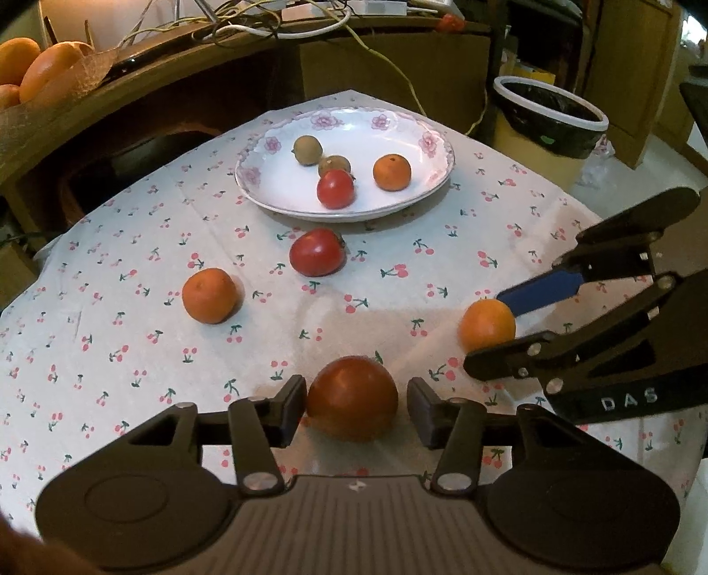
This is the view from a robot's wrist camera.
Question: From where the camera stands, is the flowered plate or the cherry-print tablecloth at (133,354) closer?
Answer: the cherry-print tablecloth

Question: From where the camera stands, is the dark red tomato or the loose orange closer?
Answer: the dark red tomato

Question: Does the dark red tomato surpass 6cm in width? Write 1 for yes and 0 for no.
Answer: 0

